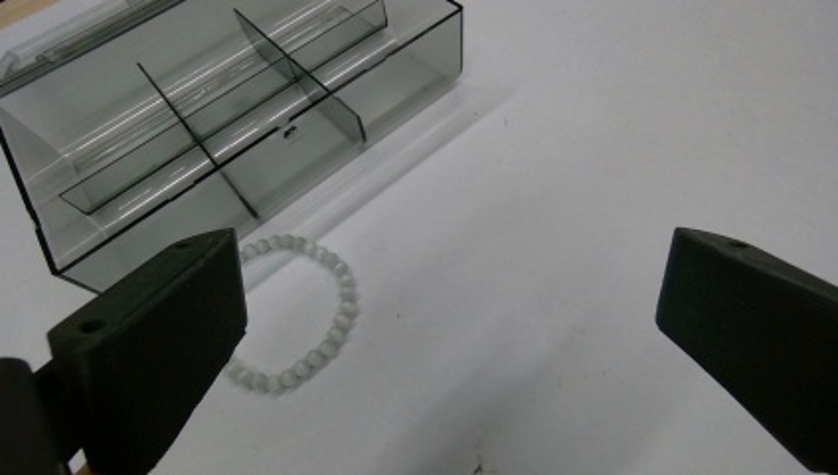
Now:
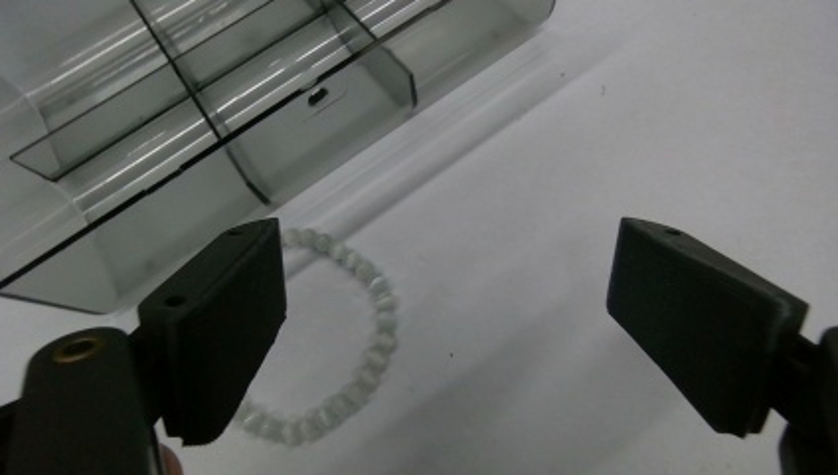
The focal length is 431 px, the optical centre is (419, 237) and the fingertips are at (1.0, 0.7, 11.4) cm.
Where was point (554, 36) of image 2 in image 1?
[468, 87]
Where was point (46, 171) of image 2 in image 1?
[82, 207]
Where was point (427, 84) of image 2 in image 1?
[373, 124]
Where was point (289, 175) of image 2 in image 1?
[274, 197]
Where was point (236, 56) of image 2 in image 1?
[229, 116]
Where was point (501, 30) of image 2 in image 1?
[428, 85]
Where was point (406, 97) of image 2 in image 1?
[357, 134]
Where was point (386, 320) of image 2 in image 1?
[349, 293]
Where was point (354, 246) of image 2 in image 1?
[323, 244]
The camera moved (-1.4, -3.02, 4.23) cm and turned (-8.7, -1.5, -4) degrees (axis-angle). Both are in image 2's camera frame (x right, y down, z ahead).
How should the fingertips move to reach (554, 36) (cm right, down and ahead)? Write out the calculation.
In image 1: (468, 87)
Lens distortion: small
Corrected for the turn = (468, 87) rotated by (8.7, 1.5, 4) degrees = (497, 13)
Disparity in x = 497 - 554 = -57 px
Pixels from centre = 497 - 419 = 78 px
Depth = (focal length · move right - pixels from centre · move ahead) / disparity = (431 · (-1.4) - 78 · 4.23) / (-57) = (-603.4 - 329.94) / (-57) = -933.34 / (-57) = 16.4 cm
Right of the camera = (x - centre x) · depth / focal length = (554 - 419) · 16.4 / 431 = 5.1 cm
Down from the camera = (y - centre y) · depth / focal length = (36 - 237) · 16.4 / 431 = -7.6 cm
From the fingertips = (right, down, depth) - fingertips = (5.1, -7.6, 16.4) - (1.0, 0.7, 11.4) = (4.1, -8.3, 5.0) cm
Between the fingers? no
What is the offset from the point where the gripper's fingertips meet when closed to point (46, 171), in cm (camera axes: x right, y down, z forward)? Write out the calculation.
In image 1: (82, 207)
Lens distortion: small
Corrected for the turn = (82, 207) rotated by (8.7, 1.5, 4) degrees = (96, 118)
Disparity in y = 118 - 171 = -53 px
Pixels from centre = 118 - 237 = -119 px
Depth = (focal length · move down - pixels from centre · move ahead) / disparity = (431 · (-3.02) - (-119) · 4.23) / (-53) = (-1301.62 - (-503.37)) / (-53) = -798.25 / (-53) = 15.1 cm
Right of the camera ≈ -13.2 cm
Down from the camera ≈ -2.4 cm
From the fingertips = (right, down, depth) - fingertips = (-13.2, -2.4, 15.1) - (1.0, 0.7, 11.4) = (-14.2, -3.1, 3.7) cm
Between the fingers? no
